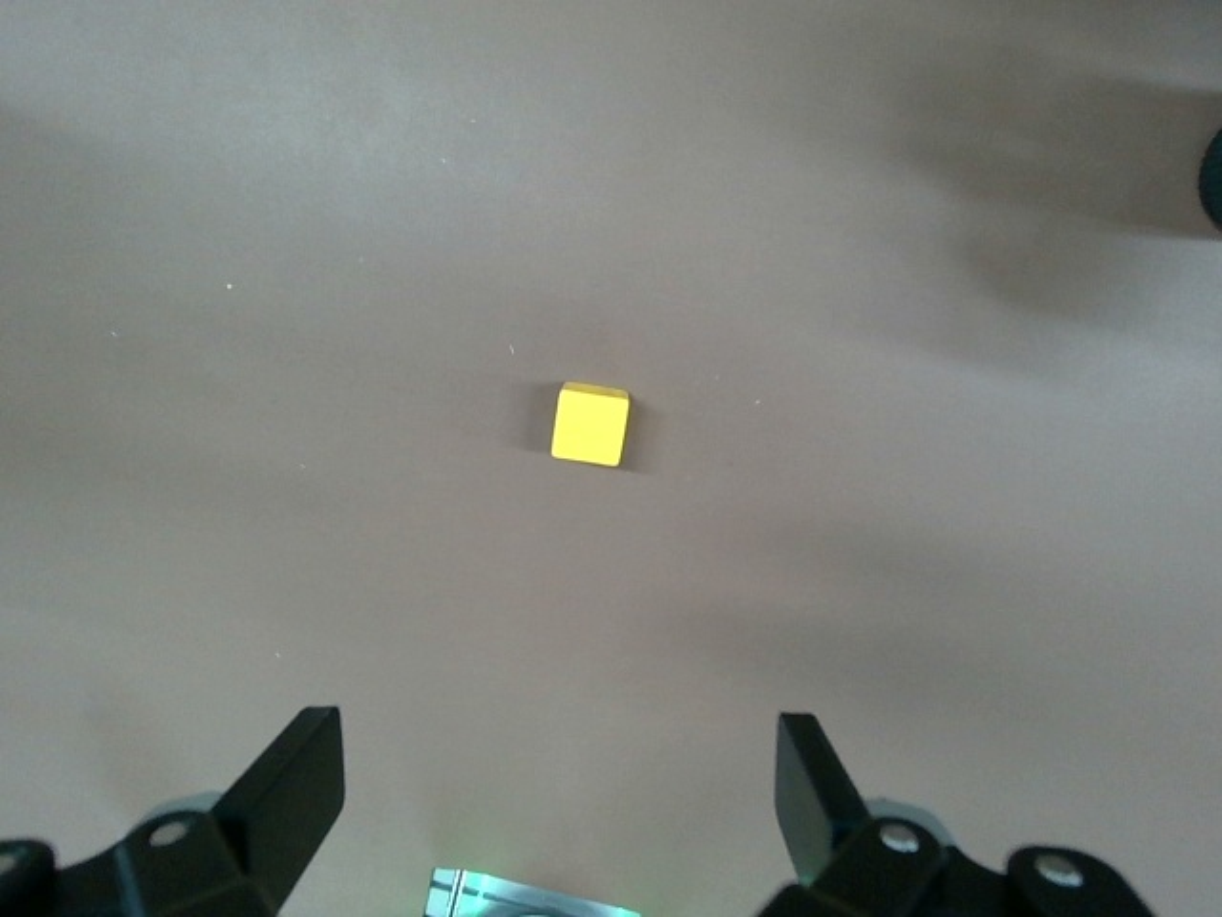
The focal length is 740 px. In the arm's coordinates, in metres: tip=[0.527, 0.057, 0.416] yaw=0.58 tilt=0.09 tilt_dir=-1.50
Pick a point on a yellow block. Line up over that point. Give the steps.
Yellow block: at (592, 411)
Going straight down, the gripper lands at: (618, 444)
Gap right in the picture ≈ -0.017 m
Gap up in the picture ≈ 0.023 m
Picture right, in the arm's axes = (cos(yaw), sin(yaw)) = (cos(0.58), sin(0.58)) = (0.836, 0.548)
Picture up, in the arm's axes = (-sin(yaw), cos(yaw)) = (-0.548, 0.836)
Move = gap right * picture right + gap up * picture up = -0.017 * (0.836, 0.548) + 0.023 * (-0.548, 0.836) = (-0.027, 0.010) m
Goal = tip + move = (0.527, 0.057) + (-0.027, 0.010) = (0.500, 0.067) m
Length of the move = sqrt((-0.027)^2 + 0.010^2) = 0.029 m
Already lined up (within 0.02 m)? 0.029 >= 0.02, so no
